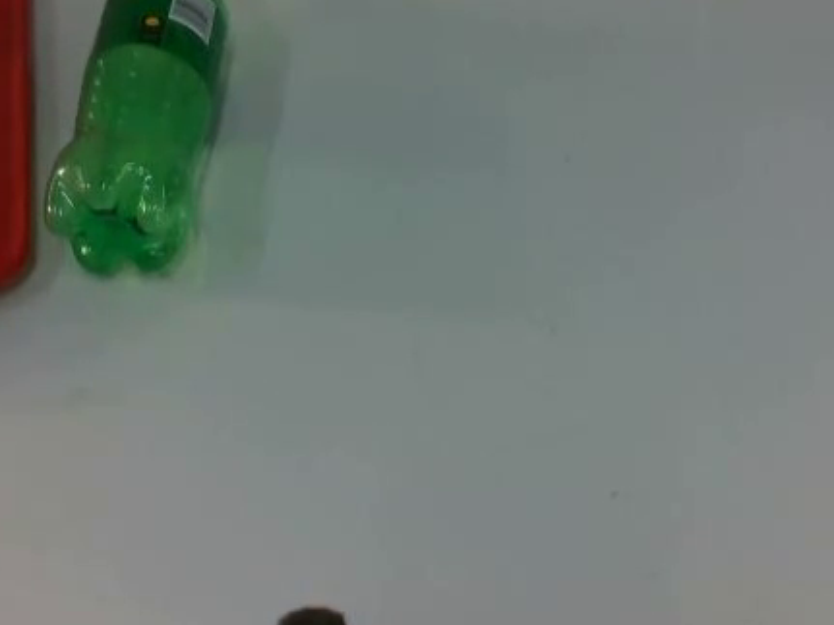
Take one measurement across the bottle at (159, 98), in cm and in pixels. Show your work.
Actual size: about 6.0 cm
Endpoints: (84, 80), (216, 113)
Size in pixels = sqrt((216 - 84)^2 + (113 - 80)^2) = 136 px
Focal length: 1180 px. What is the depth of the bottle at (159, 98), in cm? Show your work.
Distance = focal length * actual size / size in pixels = 1180 * 6.0 / 136 = 52.1 cm
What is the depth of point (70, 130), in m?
0.589
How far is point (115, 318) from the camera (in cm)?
50.9
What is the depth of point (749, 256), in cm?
52.8
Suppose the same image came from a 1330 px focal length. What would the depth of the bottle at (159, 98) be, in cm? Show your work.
Distance = focal length * actual size / size in pixels = 1330 * 6.0 / 136 = 58.7 cm
